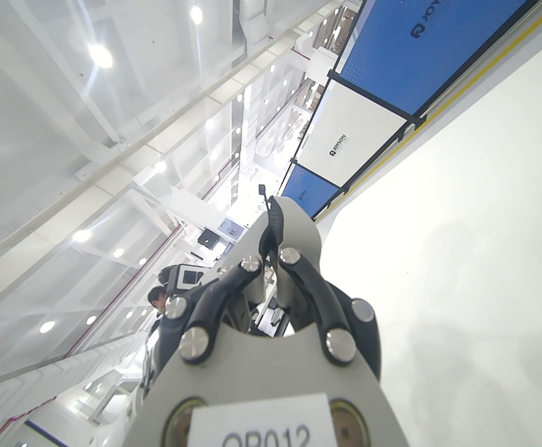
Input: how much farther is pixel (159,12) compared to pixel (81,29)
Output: 0.64 m
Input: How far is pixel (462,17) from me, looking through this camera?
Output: 1.39 m
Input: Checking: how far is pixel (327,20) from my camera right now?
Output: 5.77 m
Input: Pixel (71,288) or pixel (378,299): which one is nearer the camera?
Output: pixel (378,299)
